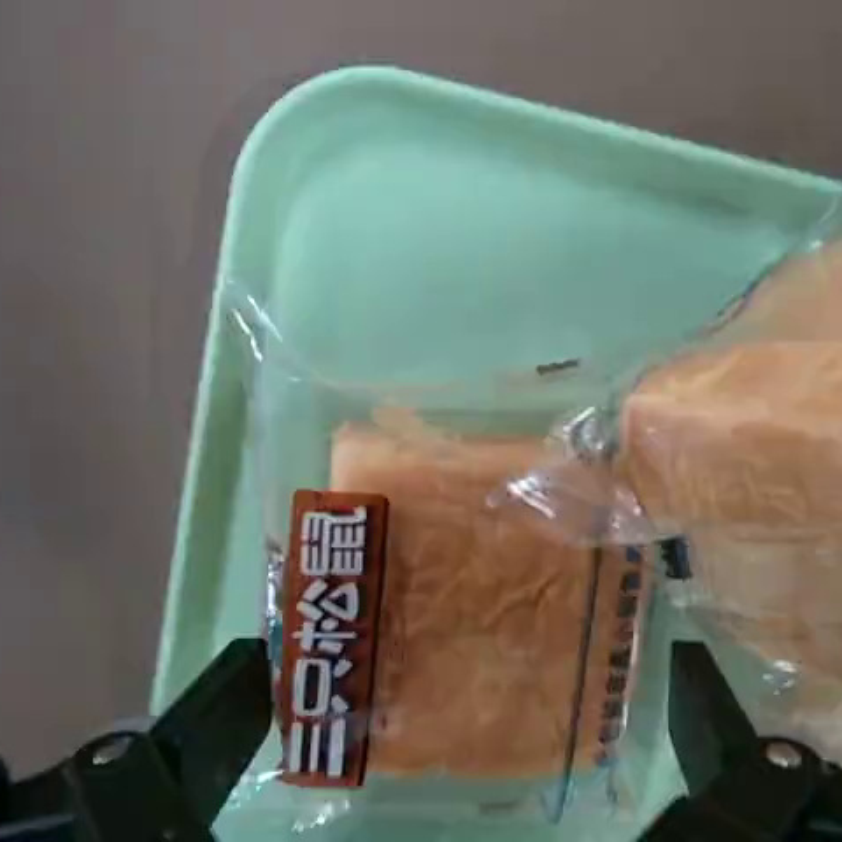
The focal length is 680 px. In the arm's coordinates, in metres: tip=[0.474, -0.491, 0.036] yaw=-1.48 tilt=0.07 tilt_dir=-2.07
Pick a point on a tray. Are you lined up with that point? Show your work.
Tray: pixel (493, 232)
Where the gripper would land: (473, 651)
Error right in the picture ≈ 0.006 m
Error up in the picture ≈ 0.097 m
Picture right, in the arm's axes = (cos(yaw), sin(yaw)) = (cos(-1.48), sin(-1.48)) = (0.091, -0.996)
Picture up, in the arm's axes = (-sin(yaw), cos(yaw)) = (0.996, 0.091)
Move = error right · picture right + error up · picture up = 0.006 · (0.091, -0.996) + 0.097 · (0.996, 0.091) = (0.097, 0.003) m
Goal = tip + move = (0.474, -0.491) + (0.097, 0.003) = (0.571, -0.488) m
Length of the move = √(0.097² + 0.003²) = 0.097 m
Lined up (within 0.02 m)? 0.097 ≥ 0.02, so no
